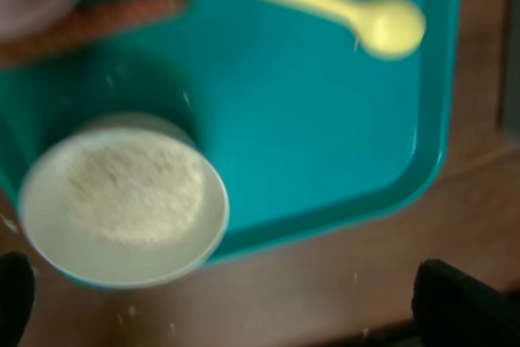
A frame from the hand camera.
Tell me how much farther the gripper must advance to line up with the small white cup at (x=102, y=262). No need to be exact.
Answer: Along the tool axis, the small white cup sits beyond the tool tip by 5 inches.
For alignment with the small white cup, what lateral step should the arm take? No need to be exact.
Answer: The left/right gap between the gripper fingers and the small white cup measures 3 inches left.
